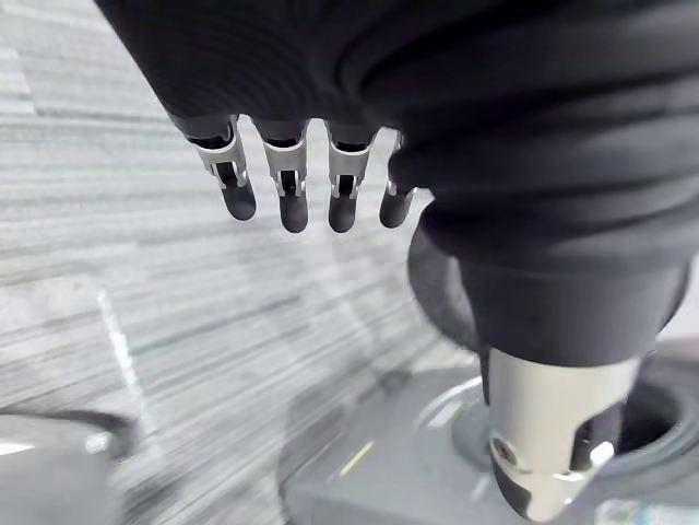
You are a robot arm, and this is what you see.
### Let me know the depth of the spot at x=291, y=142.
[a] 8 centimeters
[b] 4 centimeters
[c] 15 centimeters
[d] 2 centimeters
c

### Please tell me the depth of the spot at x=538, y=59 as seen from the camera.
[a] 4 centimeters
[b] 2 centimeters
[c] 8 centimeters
a

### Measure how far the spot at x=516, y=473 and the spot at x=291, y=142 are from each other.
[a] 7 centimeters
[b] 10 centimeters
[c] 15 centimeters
c

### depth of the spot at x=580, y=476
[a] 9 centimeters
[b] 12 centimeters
a

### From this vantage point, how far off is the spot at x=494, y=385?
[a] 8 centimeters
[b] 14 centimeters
a

